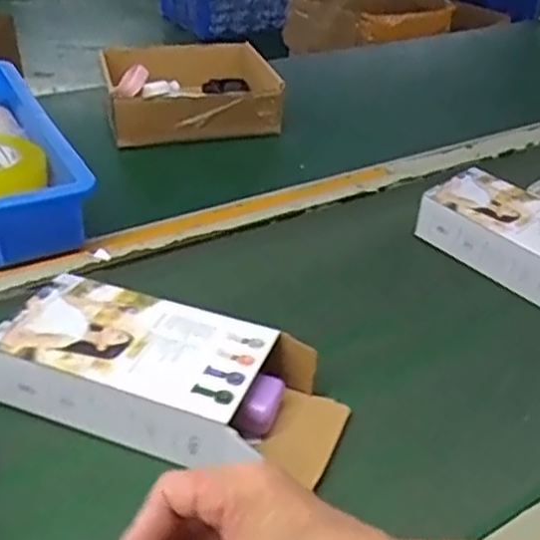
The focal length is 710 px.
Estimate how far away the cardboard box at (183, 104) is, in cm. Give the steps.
Edges: (108, 95), (285, 86)
Physical size ≈ 23.7 cm
Size in pixels = √((285 − 108)² + (95 − 86)²) = 177 px
Distance from the camera = focal length × physical size / size in pixels = 710 × 23.7 / 177 = 95.1 cm
